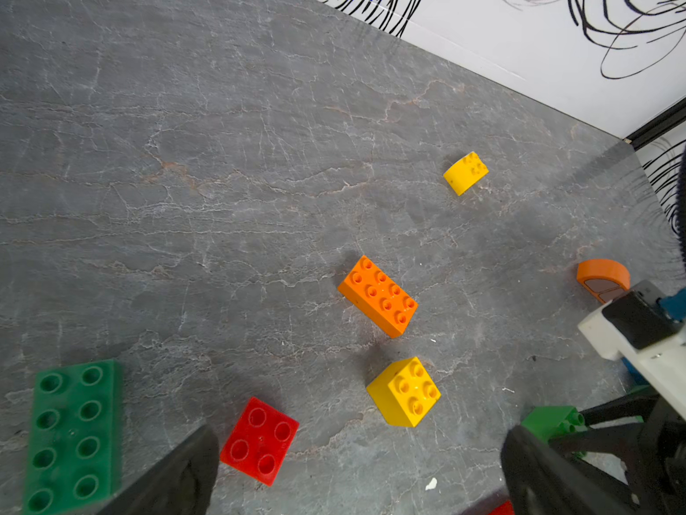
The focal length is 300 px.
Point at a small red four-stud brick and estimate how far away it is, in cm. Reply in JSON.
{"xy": [261, 439], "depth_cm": 15.8}
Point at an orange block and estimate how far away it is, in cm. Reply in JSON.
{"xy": [377, 296], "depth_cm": 24.2}
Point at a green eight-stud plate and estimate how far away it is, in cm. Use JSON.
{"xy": [73, 435], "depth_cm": 14.5}
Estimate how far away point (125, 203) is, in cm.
21.0
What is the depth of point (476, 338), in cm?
29.3
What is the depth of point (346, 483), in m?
0.203
